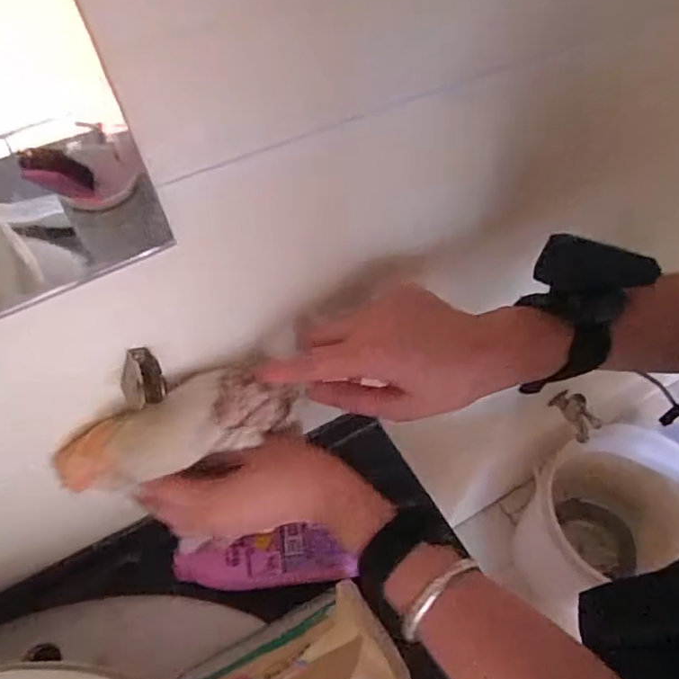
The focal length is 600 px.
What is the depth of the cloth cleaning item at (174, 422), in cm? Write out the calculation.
Edge pixels: (55, 473), (292, 389)
Physical size ≈ 15.2 cm
Size in pixels = √((292 − 55)² + (473 − 389)²) = 251 px
Distance from the camera = focal length × physical size ÷ size in pixels = 600 × 15.2 ÷ 251 = 36.3 cm
